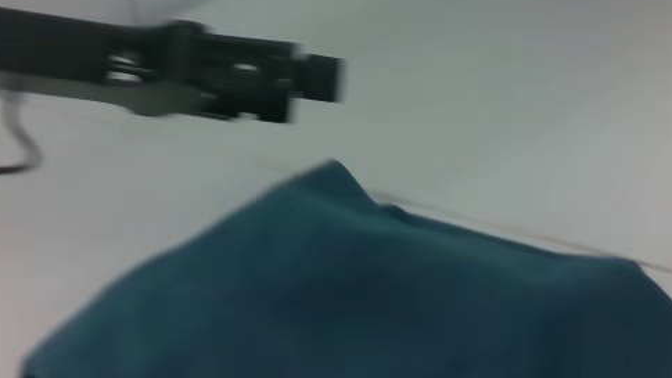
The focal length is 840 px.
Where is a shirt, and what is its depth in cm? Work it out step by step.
Pixel: (384, 324)
Edge pixels: (97, 297), (668, 297)
Size in pixels = 668 − 97 = 571 px
Physical size ≈ 31.6 cm
Distance = focal length × physical size ÷ size in pixels = 840 × 31.6 ÷ 571 = 46.5 cm
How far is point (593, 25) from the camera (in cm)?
78.9
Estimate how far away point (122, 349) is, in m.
0.453
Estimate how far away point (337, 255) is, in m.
0.503
